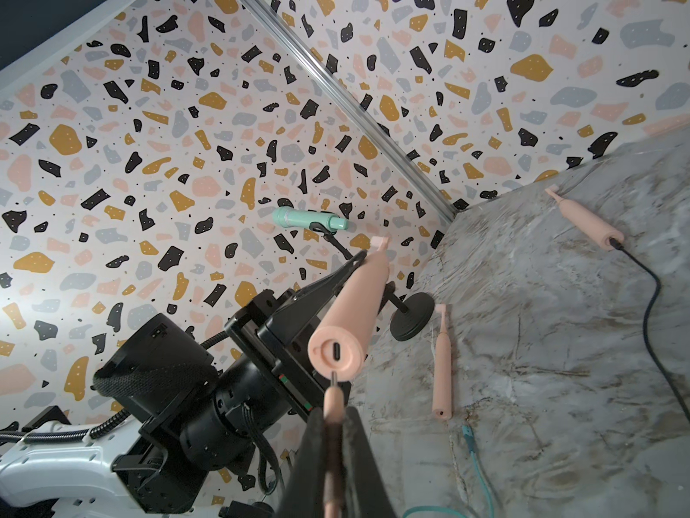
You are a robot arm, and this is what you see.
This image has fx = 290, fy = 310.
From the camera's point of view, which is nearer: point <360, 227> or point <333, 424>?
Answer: point <333, 424>
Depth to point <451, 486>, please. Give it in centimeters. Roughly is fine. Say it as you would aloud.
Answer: thirty-three centimetres
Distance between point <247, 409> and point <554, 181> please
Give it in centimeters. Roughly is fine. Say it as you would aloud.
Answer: sixty-three centimetres
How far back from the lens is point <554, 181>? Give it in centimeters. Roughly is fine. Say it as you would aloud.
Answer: fifty-six centimetres
